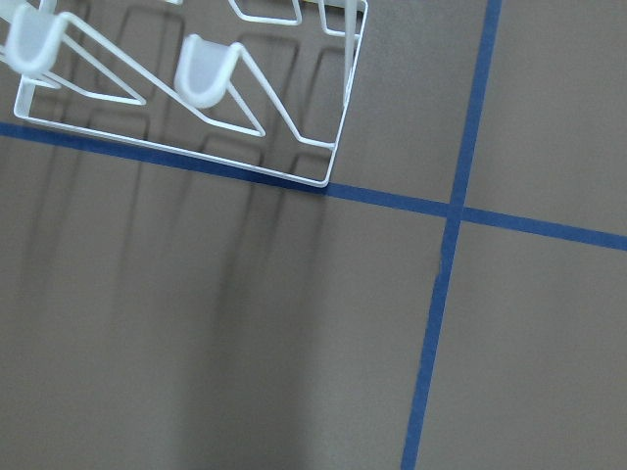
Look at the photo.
Please report the distance between the lens and the spot at <560, 210>.
A) 313 mm B) 197 mm
=> A
how far is the spot at <492, 122> from the spot at <343, 423> in real life
A) 488 mm B) 234 mm C) 1016 mm D) 2117 mm
=> B
What's the distance to the spot at <520, 118> from the camera position?
A) 642 mm B) 1300 mm C) 317 mm D) 156 mm
=> C
What is the direct line distance between the spot at <205, 406> and the spot at <520, 118>?
A) 299 mm B) 1353 mm C) 141 mm D) 636 mm
=> A
Tell me the distance from the viewpoint to the spot at <329, 384>.
A) 315 mm B) 551 mm C) 180 mm
=> A
